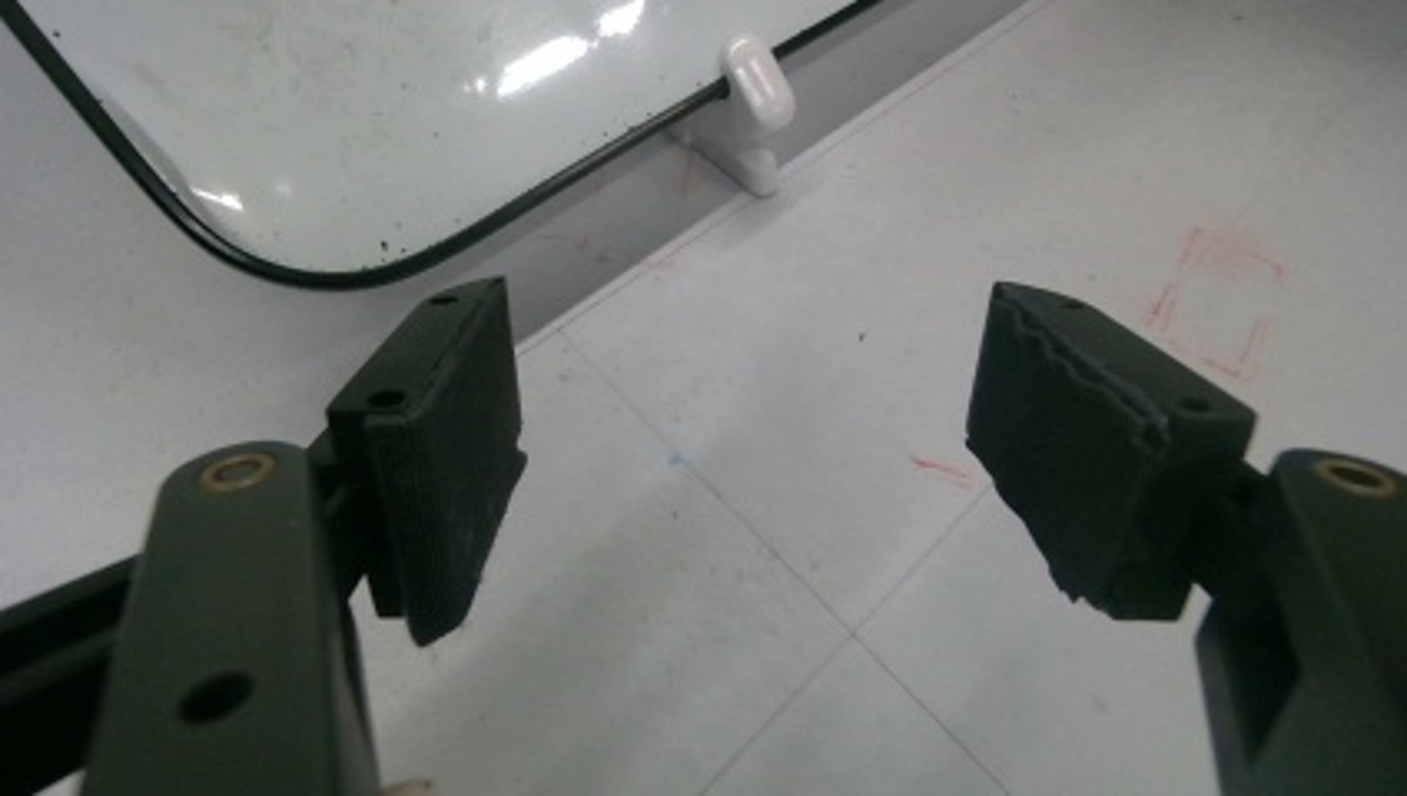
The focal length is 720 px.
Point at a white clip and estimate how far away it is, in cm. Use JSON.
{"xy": [731, 124], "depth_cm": 17.8}
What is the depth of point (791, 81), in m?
0.22
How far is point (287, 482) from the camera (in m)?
0.07
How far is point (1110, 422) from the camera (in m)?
0.08
